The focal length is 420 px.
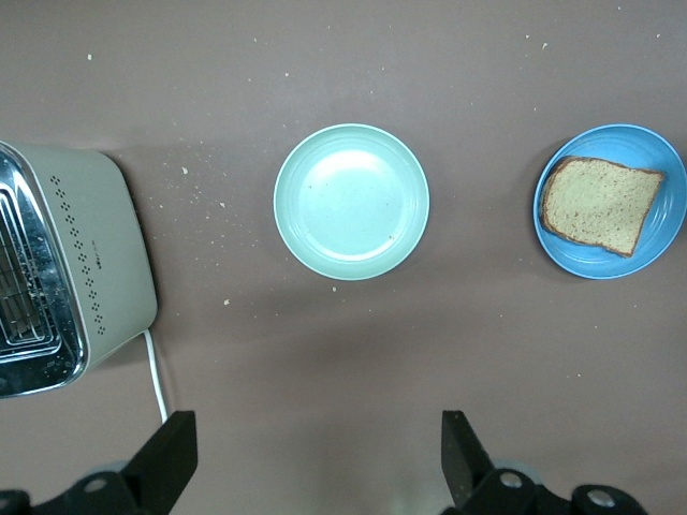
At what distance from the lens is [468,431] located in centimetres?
13.2

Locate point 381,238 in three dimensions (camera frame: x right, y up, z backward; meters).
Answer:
(0.046, 0.031, -0.554)

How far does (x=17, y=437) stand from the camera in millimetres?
614

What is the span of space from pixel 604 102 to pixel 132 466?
62.6 cm

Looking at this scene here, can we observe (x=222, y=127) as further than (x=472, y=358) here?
No

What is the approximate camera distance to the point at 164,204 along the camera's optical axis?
55.1 centimetres

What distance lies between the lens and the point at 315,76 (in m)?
0.52

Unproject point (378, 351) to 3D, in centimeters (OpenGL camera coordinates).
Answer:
(4.4, -12.6, -58.9)

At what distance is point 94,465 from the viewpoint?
2.041 ft

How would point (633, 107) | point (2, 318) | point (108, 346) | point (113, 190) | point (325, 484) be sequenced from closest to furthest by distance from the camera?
point (2, 318)
point (108, 346)
point (113, 190)
point (633, 107)
point (325, 484)

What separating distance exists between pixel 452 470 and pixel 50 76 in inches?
25.16

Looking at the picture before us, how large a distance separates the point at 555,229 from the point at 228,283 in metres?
0.44

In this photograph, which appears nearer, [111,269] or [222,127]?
[111,269]

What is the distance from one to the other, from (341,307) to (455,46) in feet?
1.20

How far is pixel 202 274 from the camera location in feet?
1.86

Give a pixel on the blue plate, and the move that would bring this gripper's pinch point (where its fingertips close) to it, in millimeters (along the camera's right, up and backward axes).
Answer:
[657, 245], offset (425, 85, -386)

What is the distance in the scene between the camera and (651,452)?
0.62m

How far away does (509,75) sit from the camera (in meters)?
0.52
